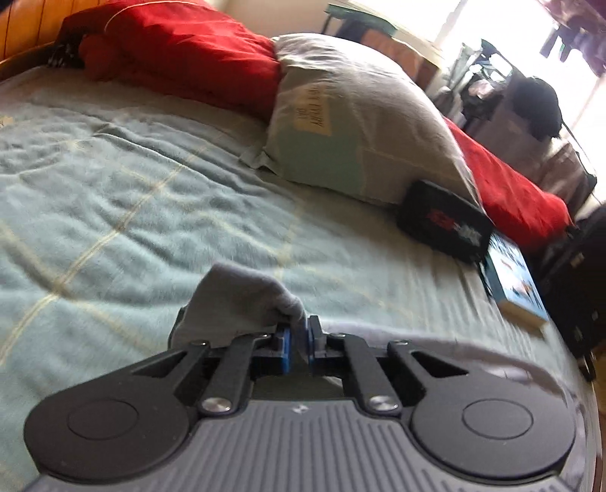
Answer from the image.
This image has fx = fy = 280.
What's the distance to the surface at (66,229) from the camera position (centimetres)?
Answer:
18.7 centimeters
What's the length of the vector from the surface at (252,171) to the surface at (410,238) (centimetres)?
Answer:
26.1 centimeters
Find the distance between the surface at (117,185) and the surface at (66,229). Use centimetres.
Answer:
8.2 centimeters
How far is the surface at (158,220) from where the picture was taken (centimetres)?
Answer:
24.6 centimeters
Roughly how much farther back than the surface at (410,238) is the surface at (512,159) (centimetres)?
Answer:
93.7 centimeters
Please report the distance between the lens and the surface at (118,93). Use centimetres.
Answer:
38.9 centimeters
